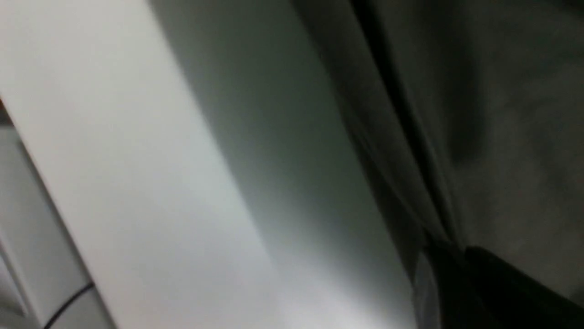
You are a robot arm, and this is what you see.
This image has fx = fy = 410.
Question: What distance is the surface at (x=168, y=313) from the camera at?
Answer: About 226 mm from the camera.

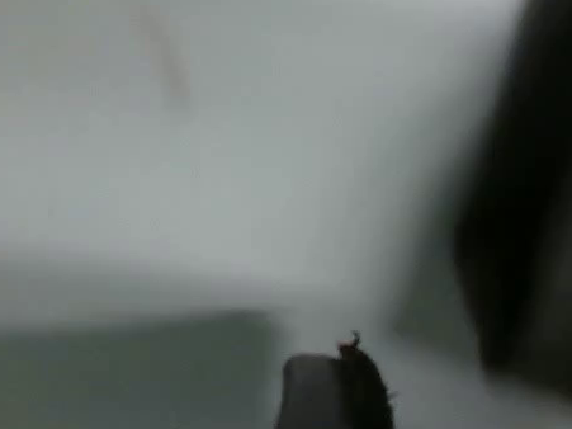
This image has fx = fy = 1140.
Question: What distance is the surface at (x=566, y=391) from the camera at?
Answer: About 155 mm from the camera.

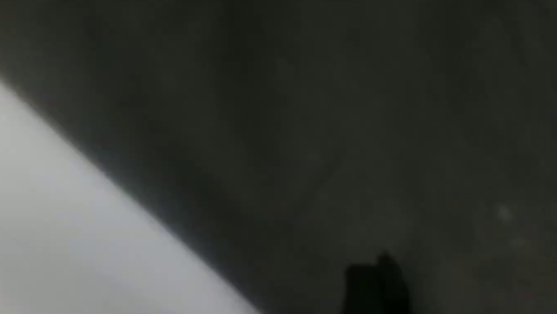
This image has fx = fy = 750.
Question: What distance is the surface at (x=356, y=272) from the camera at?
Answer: About 249 mm from the camera.

